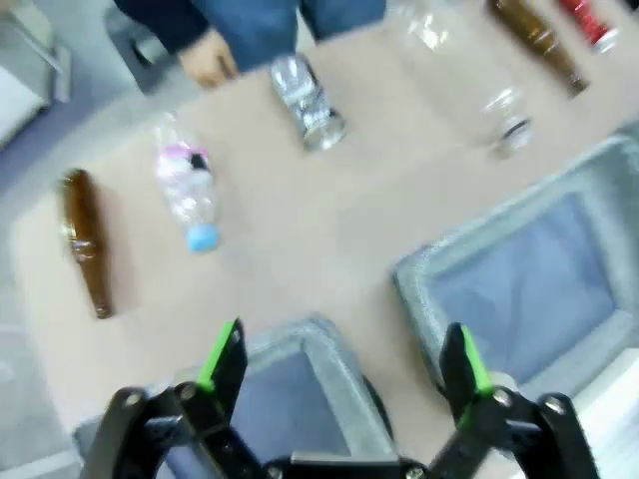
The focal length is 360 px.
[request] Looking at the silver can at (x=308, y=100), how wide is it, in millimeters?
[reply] Approximately 45 mm.
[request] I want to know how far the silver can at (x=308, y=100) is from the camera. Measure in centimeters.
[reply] Approximately 38 cm.
